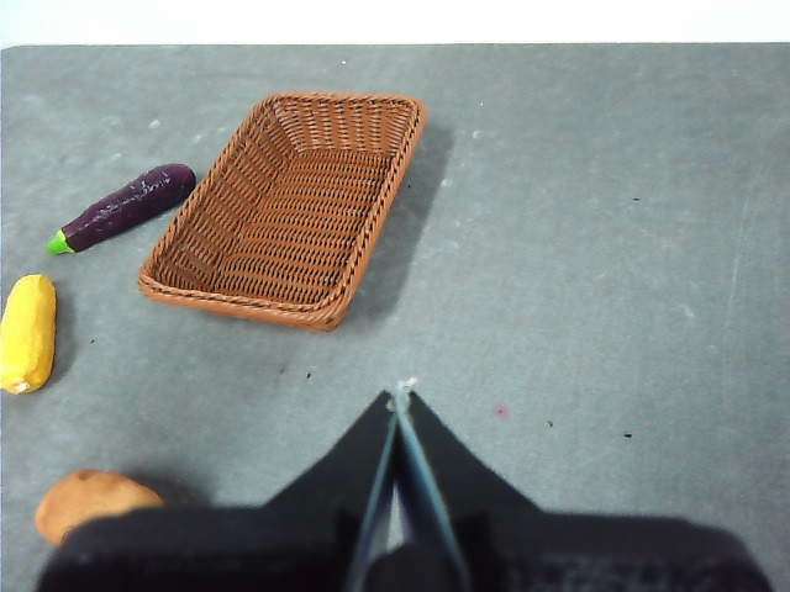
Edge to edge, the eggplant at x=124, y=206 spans 3.9 centimetres.
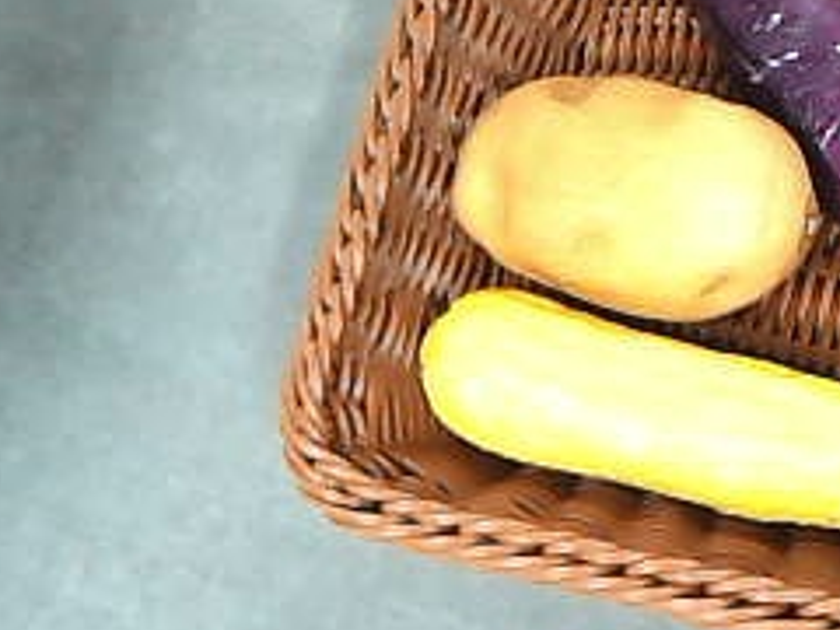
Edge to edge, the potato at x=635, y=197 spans 5.5 centimetres.
